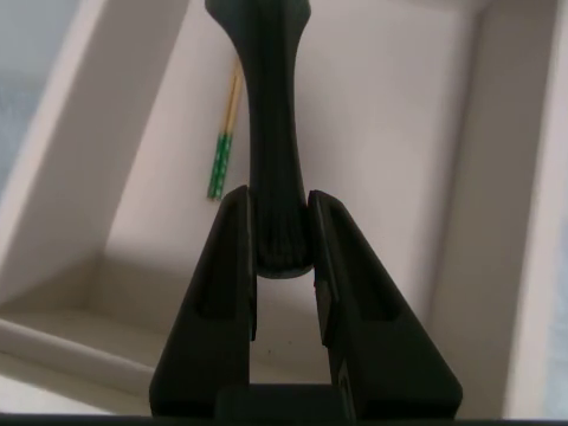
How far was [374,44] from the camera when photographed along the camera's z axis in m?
0.397

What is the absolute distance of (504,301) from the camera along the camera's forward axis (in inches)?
9.34

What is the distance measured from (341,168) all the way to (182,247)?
16.9cm

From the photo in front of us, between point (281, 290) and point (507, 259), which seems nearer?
point (507, 259)

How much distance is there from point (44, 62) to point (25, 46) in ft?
0.101

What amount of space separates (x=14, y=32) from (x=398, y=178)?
459 millimetres

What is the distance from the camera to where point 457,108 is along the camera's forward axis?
0.382 metres

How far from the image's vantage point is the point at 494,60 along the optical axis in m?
0.343

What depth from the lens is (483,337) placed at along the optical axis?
0.250m

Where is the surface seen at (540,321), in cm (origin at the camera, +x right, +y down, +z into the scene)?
(13.7, 5.8, 21.9)

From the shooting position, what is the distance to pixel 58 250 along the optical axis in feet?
1.007

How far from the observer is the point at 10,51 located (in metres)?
0.475

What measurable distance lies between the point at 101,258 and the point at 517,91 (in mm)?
376

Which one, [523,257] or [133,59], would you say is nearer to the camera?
[523,257]

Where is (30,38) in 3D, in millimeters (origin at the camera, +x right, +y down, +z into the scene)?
(-301, -207, 433)

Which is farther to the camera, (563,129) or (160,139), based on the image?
(160,139)

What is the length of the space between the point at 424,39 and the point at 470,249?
0.737 feet

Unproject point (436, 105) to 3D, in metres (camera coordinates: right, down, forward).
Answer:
(0.145, -0.103, 0.384)

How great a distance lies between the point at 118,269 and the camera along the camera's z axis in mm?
365

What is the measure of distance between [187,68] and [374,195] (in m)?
0.236

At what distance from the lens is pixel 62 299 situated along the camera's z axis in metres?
0.317
